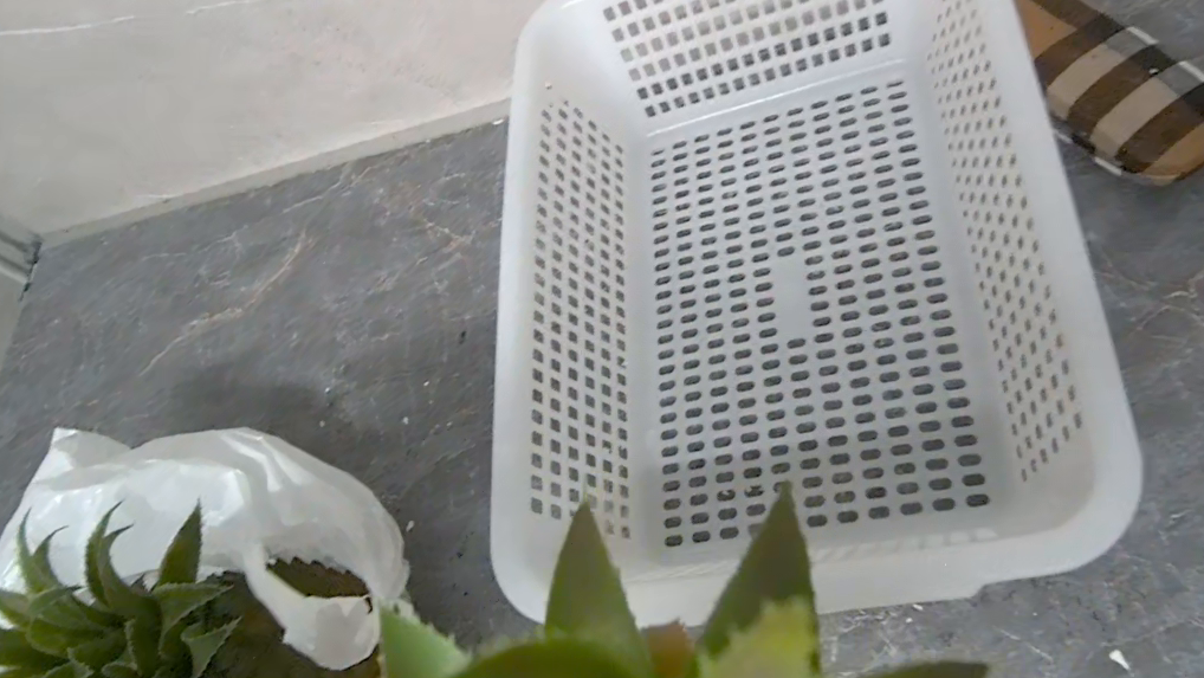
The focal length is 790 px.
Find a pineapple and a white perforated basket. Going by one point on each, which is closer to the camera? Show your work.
Pineapple: at (88, 644), depth ≈ 33.5 cm
White perforated basket: at (797, 273), depth ≈ 46.8 cm
Compare the depths: 33.5 < 46.8
Answer: pineapple
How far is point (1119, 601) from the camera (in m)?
0.359
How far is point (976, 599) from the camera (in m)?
0.379
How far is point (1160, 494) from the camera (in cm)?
36.7
